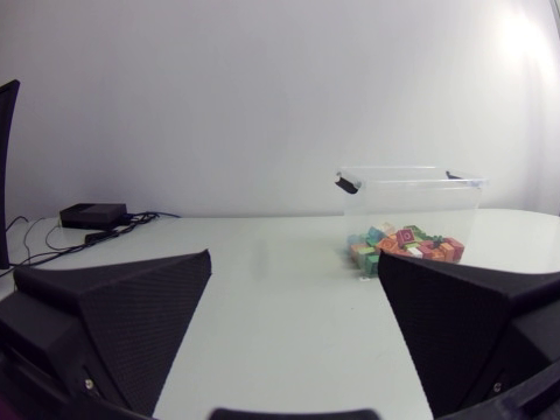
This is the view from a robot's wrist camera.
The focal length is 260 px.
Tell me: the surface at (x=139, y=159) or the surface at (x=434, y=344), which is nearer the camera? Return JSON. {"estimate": "surface at (x=434, y=344)"}
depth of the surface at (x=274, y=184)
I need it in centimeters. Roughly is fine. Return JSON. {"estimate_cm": 80}
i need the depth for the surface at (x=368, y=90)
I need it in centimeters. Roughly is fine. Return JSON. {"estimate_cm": 71}
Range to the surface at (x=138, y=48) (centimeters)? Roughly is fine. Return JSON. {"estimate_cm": 67}
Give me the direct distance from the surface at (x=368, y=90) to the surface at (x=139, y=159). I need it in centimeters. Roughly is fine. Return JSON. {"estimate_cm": 76}
